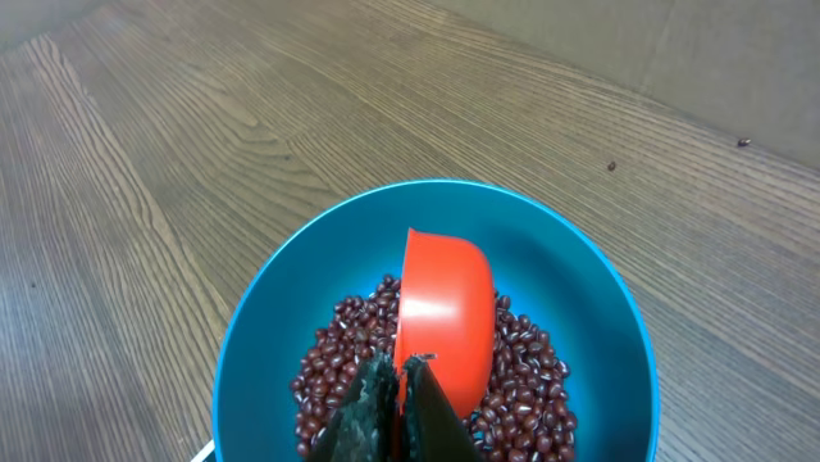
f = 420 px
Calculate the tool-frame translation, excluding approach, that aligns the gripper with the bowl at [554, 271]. 69 mm right, 29 mm down
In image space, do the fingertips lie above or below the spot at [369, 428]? above
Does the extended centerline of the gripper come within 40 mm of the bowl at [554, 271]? no
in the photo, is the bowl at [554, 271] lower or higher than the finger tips higher
